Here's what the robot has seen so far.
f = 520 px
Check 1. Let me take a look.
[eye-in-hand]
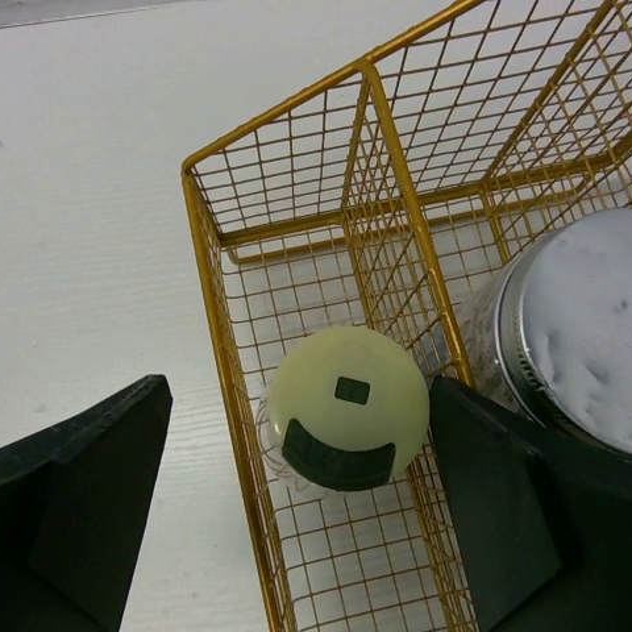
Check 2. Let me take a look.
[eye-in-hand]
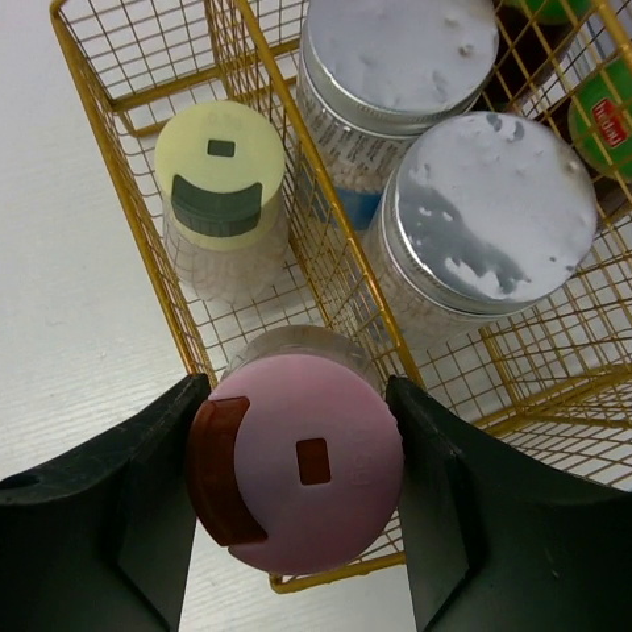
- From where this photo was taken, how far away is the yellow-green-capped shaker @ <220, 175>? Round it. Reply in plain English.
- Along the camera's viewing axis, the yellow-green-capped shaker @ <220, 175> is 18cm out.
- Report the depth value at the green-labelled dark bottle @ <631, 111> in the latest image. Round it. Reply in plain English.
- The camera's distance to the green-labelled dark bottle @ <631, 111> in the latest image comes out to 14cm.
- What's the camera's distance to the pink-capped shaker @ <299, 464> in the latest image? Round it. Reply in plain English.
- The z-distance from the camera to the pink-capped shaker @ <299, 464> in the latest image is 11cm.
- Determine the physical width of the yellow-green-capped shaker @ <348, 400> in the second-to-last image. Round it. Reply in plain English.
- A gripper closing on the yellow-green-capped shaker @ <348, 400> in the second-to-last image needs an opening of about 5cm.
